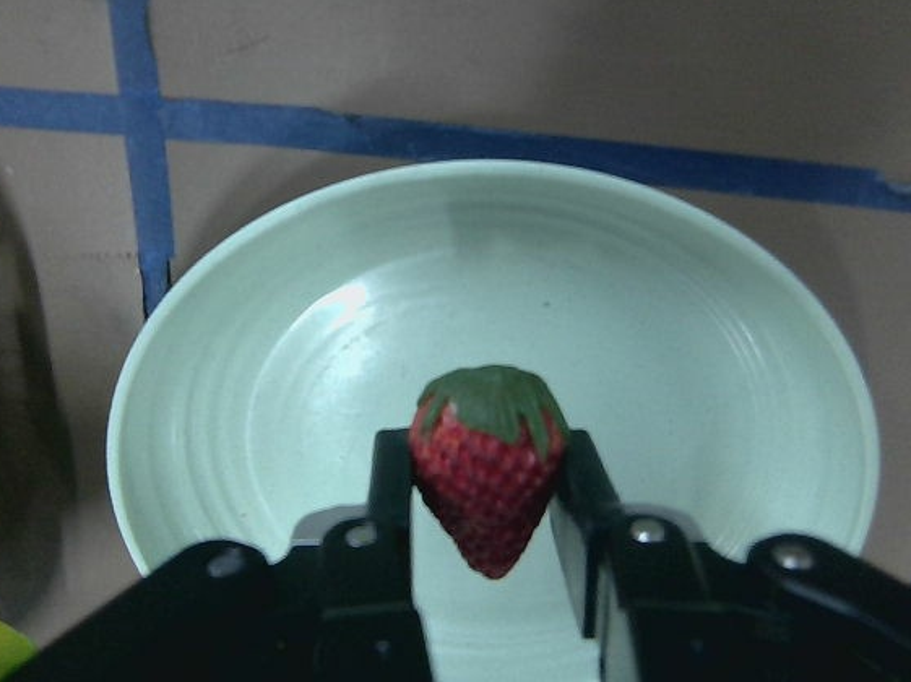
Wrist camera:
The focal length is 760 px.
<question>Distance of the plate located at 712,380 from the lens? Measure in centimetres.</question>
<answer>19.4 centimetres</answer>
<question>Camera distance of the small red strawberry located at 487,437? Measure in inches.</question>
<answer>5.4 inches</answer>
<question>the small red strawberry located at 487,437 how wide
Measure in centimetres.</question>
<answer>2.8 centimetres</answer>
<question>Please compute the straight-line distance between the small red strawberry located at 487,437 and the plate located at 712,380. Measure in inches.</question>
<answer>3.3 inches</answer>
